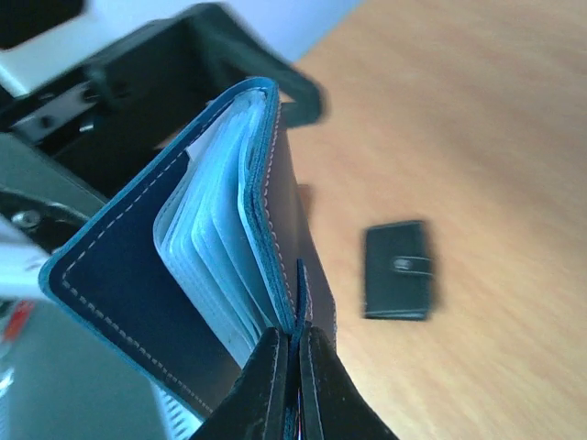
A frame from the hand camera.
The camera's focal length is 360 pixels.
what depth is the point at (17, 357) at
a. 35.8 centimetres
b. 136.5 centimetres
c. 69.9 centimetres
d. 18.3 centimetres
c
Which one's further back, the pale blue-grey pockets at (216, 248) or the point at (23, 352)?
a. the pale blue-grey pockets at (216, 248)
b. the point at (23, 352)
b
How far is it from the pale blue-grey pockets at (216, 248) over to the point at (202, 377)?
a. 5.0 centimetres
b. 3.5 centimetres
a
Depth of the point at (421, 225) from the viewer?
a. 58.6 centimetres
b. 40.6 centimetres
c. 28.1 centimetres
b
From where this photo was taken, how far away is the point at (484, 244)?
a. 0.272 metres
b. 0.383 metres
b
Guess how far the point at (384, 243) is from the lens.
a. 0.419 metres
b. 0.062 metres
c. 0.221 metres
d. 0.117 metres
a
